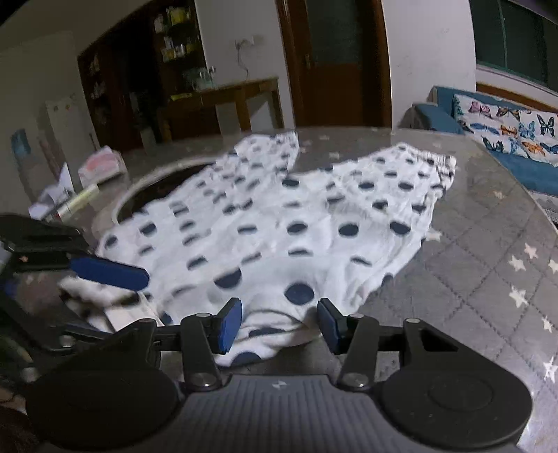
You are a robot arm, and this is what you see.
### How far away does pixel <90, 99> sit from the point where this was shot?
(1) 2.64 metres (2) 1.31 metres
1

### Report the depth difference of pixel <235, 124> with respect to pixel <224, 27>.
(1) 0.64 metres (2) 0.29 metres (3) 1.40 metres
1

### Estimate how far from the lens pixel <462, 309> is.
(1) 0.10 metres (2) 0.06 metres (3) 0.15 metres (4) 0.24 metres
3

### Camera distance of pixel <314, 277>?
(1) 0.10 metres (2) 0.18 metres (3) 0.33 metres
2

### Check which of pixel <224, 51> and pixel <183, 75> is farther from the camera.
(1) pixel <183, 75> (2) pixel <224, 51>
1

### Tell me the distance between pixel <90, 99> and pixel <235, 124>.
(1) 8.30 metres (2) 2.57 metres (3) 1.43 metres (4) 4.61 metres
2

